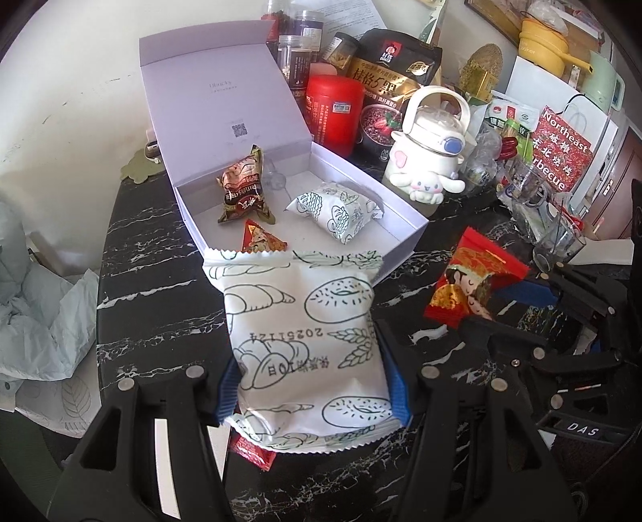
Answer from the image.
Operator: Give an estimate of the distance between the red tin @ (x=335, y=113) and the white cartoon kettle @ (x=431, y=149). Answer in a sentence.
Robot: The real-world distance between the red tin @ (x=335, y=113) and the white cartoon kettle @ (x=431, y=149) is approximately 17.7 cm.
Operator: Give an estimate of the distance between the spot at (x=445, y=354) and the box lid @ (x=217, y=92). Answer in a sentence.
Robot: The real-world distance between the spot at (x=445, y=354) and the box lid @ (x=217, y=92) is approximately 44.7 cm.
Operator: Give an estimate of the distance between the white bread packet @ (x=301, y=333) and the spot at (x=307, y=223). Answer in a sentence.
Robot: The real-world distance between the white bread packet @ (x=301, y=333) and the spot at (x=307, y=223) is approximately 24.7 cm.
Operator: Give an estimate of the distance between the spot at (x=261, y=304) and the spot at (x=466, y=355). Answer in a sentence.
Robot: The real-world distance between the spot at (x=261, y=304) and the spot at (x=466, y=355) is approximately 25.2 cm.
